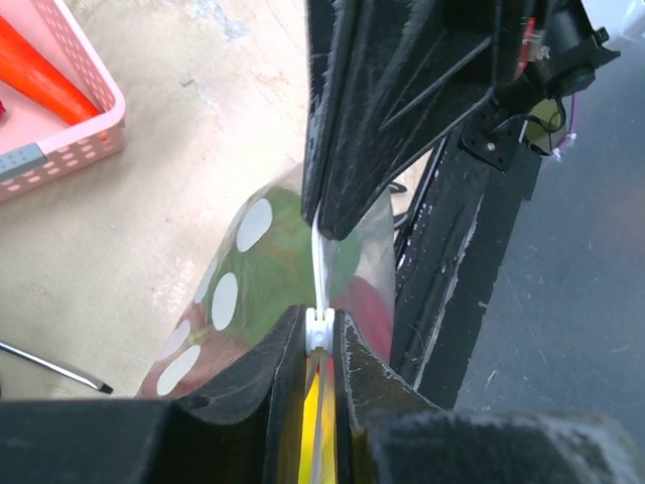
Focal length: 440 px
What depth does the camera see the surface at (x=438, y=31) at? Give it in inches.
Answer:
Roughly 5.1 in.
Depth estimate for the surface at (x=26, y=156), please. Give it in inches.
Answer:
Roughly 11.6 in.
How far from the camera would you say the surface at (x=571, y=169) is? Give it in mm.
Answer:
Roughly 539 mm.
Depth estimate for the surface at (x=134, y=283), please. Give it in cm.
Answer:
Roughly 37.5 cm.
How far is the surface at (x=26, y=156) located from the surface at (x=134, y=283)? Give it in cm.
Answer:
Roughly 12.8 cm.
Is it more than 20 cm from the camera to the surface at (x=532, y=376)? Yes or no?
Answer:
Yes.
